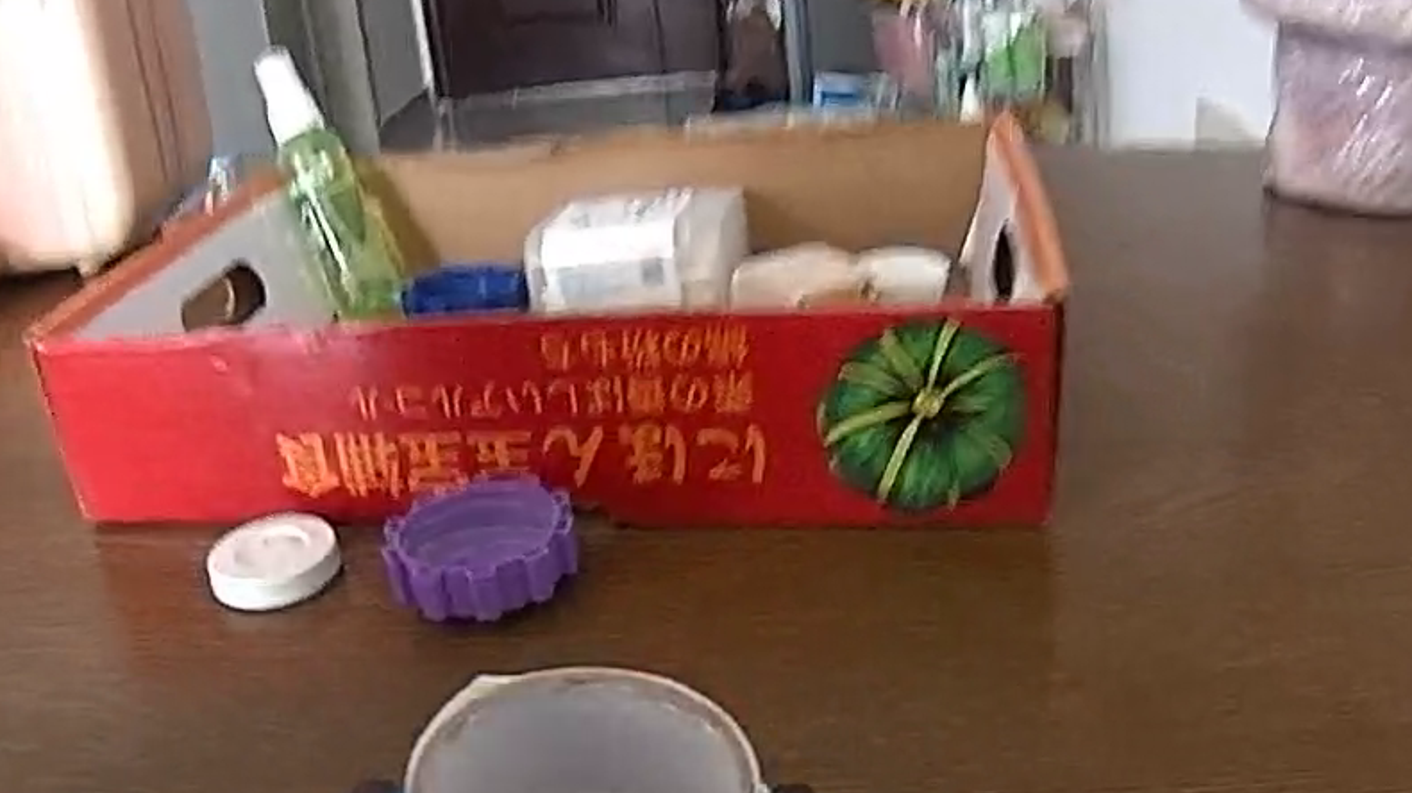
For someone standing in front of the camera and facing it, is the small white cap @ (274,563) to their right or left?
Right.
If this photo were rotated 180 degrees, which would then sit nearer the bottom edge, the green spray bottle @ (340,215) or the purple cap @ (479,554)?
The green spray bottle.
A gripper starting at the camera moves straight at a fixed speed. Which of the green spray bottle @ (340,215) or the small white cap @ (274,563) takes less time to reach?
The small white cap.
